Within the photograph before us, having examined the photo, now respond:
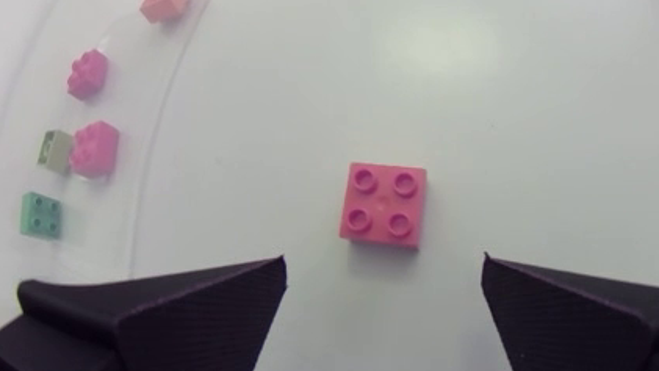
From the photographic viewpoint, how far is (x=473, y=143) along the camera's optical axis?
0.15 meters

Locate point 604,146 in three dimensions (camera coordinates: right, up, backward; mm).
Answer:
(132, 18, -133)

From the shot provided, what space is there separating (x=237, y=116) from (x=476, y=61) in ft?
0.44

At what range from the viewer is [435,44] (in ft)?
0.56

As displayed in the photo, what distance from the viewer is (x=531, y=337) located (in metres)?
0.07

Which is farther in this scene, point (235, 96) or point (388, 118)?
point (235, 96)

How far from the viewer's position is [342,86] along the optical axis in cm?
18.1

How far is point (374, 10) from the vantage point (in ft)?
0.62

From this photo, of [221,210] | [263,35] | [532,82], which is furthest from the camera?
[263,35]

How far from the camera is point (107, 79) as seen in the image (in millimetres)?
252

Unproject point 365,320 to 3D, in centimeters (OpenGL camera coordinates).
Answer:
(1.5, -6.0, -14.9)

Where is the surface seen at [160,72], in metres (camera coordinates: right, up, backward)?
(-0.125, 0.079, -0.229)

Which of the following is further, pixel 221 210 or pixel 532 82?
pixel 221 210

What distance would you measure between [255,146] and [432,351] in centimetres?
13.4

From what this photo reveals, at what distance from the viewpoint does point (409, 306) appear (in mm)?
145

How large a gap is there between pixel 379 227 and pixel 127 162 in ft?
0.59

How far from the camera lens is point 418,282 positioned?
0.15 meters

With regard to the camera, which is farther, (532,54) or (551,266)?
(532,54)

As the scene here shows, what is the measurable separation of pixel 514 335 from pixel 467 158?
92 millimetres

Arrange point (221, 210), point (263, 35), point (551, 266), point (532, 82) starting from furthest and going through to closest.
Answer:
1. point (263, 35)
2. point (221, 210)
3. point (532, 82)
4. point (551, 266)

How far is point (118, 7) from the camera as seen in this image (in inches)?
11.28

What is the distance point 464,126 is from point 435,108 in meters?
0.02
